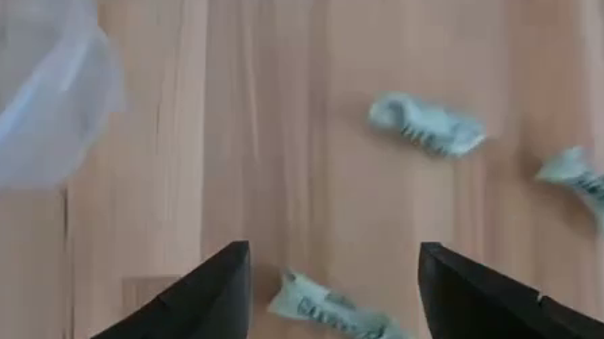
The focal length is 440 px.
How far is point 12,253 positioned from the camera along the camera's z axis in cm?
17.7

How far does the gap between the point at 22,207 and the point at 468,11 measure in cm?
21.0

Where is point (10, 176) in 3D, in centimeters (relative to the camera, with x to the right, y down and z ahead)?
(-12.3, 0.3, 18.2)

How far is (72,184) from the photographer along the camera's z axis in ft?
0.60

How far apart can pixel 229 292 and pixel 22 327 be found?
0.14 m

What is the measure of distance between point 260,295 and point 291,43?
0.11 m

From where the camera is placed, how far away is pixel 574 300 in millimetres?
175

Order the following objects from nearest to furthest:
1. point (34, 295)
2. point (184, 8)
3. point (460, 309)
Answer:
point (460, 309) < point (34, 295) < point (184, 8)

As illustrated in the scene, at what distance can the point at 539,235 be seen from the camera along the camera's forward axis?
0.18 m

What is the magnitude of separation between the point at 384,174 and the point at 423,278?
0.09 m

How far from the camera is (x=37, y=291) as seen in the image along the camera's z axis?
0.571 feet

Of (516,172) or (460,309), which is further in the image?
(516,172)

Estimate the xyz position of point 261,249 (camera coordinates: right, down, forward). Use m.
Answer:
(-0.017, 0.033, 0.178)

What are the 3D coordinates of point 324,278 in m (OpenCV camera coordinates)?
(0.009, 0.044, 0.176)

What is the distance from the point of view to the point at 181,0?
0.648ft

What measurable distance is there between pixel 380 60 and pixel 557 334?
150mm

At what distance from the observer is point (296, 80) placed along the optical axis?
0.627ft

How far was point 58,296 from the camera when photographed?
17.4 cm

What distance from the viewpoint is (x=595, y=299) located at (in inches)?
6.88

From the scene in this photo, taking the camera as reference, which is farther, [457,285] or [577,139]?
[577,139]

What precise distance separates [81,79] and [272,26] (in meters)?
0.09

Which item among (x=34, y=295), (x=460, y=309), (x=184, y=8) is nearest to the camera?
(x=460, y=309)
